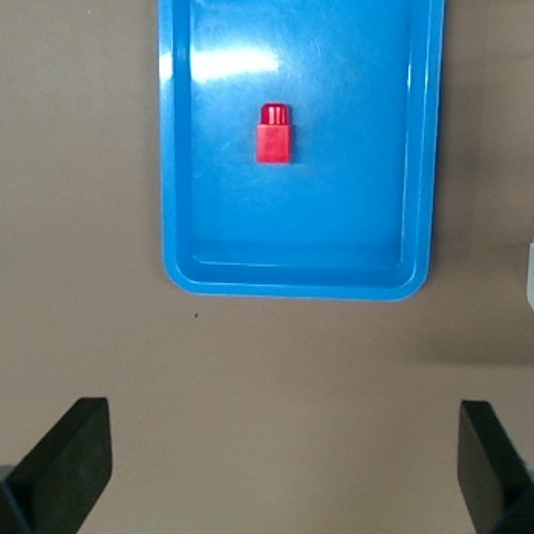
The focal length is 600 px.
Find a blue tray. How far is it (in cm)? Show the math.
Location: (325, 32)
Opposite edges: (161, 119), (436, 125)
Size in pixels = sqrt((436 - 161)^2 + (125 - 119)^2) = 275 px
Physical size: about 26.6 cm
Depth = focal length * physical size / size in pixels = 600 * 26.6 / 275 = 58.0 cm
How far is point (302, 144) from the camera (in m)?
0.600
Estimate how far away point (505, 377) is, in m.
0.644
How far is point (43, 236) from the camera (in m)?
0.624
